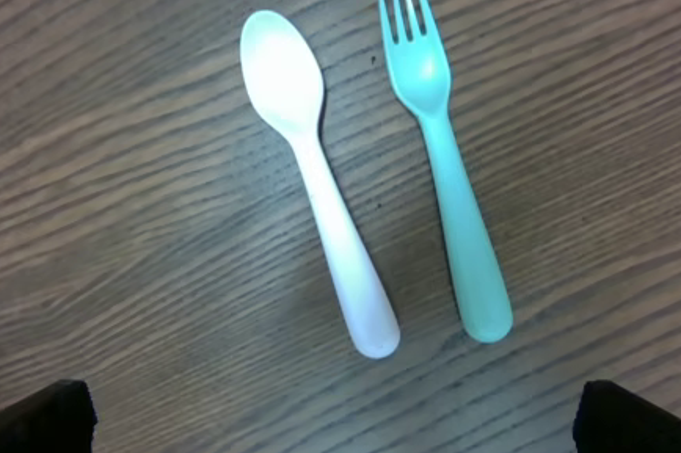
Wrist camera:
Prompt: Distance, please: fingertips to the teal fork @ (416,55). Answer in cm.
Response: 16.6 cm.

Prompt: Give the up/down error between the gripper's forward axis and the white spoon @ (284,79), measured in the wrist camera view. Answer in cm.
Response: Up: 3.7 cm.

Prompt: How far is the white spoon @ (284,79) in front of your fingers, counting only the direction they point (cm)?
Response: 15.2 cm.

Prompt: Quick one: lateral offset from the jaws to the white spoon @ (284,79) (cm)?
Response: Left: 1.9 cm.

